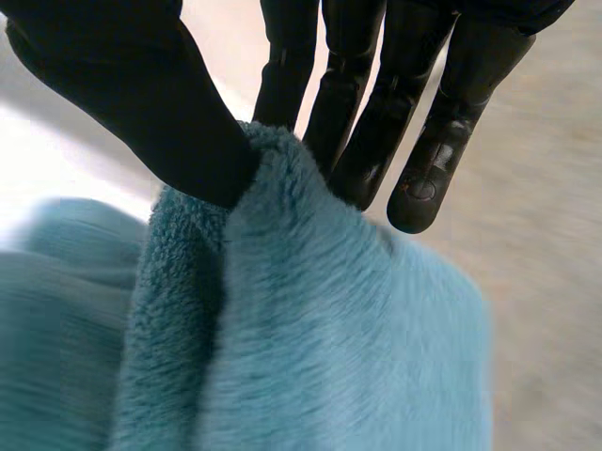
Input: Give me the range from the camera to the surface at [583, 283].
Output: Looking through the camera, the surface at [583, 283] is about 52.7 cm away.
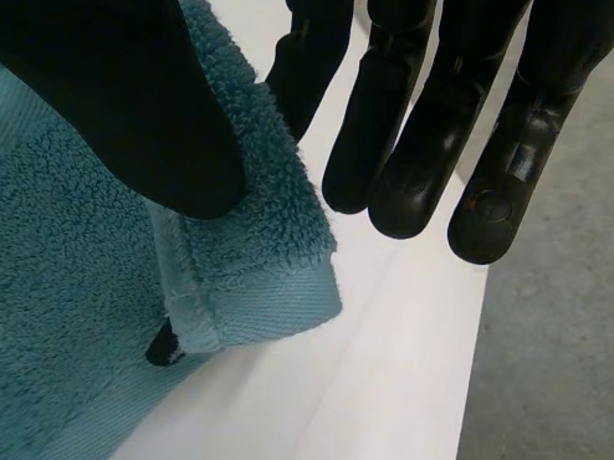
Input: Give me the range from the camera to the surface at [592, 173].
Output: Looking through the camera, the surface at [592, 173] is about 57.7 cm away.
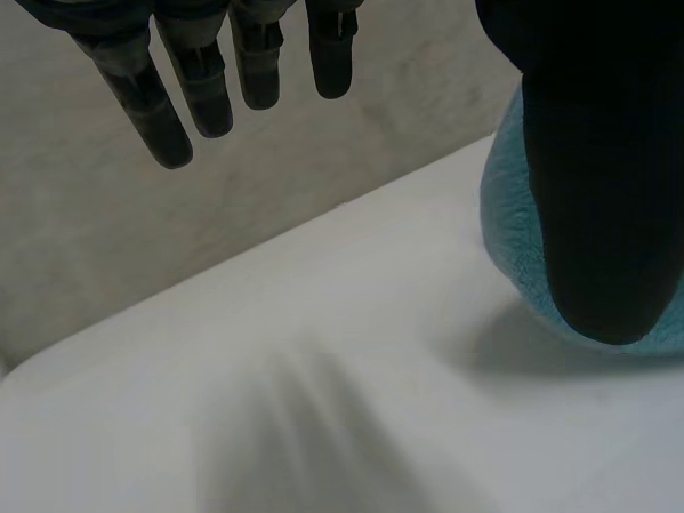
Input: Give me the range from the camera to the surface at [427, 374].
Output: Looking through the camera, the surface at [427, 374] is about 28.7 cm away.
